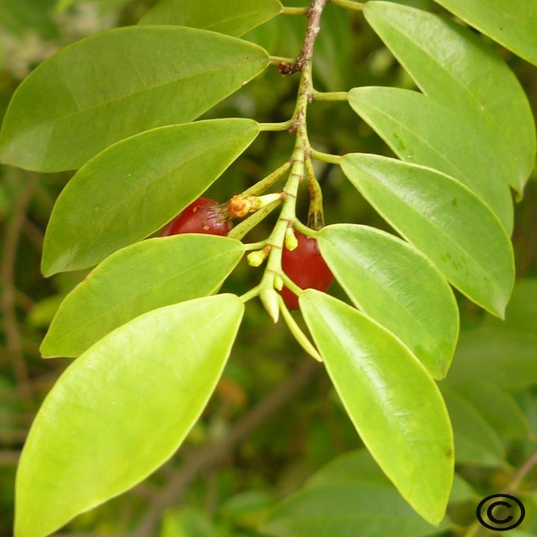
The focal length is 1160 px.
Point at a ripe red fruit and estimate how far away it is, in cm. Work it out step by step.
Location: (305, 269)
Endpoints: (298, 308), (307, 237)
Apparent span = sqrt((307 - 298)^2 + (308 - 237)^2) = 72 px
Actual span ≈ 1.4 cm
Distance from the camera = focal length * actual span / apparent span = 1160 * 1.4 / 72 = 22.6 cm
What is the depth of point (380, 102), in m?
0.24
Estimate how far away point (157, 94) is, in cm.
24.1
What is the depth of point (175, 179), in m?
0.23
